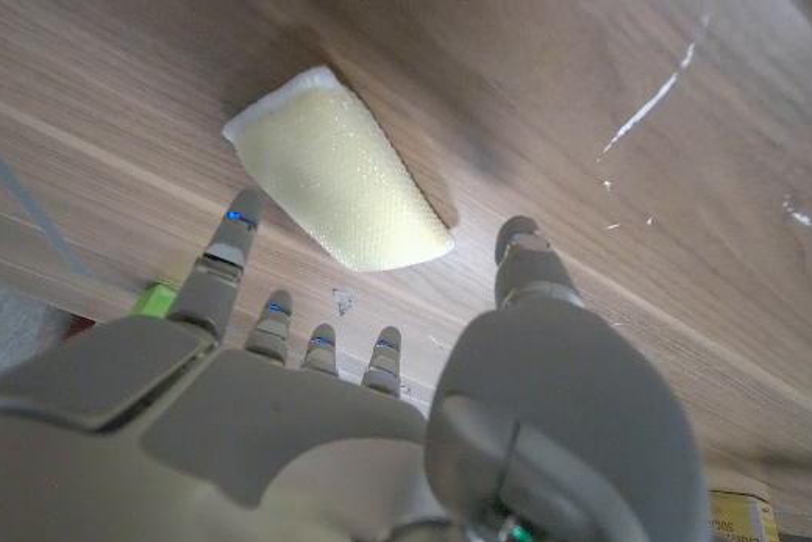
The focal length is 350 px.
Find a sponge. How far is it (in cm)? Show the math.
Position in the image: (341, 172)
Opposite edges: (274, 91), (394, 268)
Span in the image = √((394 − 274)² + (268 − 91)²) = 214 px
Actual span ≈ 9.9 cm
Depth = focal length × actual span / span in the image = 350 × 9.9 / 214 = 16.2 cm
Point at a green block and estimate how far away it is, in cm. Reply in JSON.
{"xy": [155, 297], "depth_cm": 36.7}
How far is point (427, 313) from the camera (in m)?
0.279
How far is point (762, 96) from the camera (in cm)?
10.8
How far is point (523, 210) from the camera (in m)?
0.168
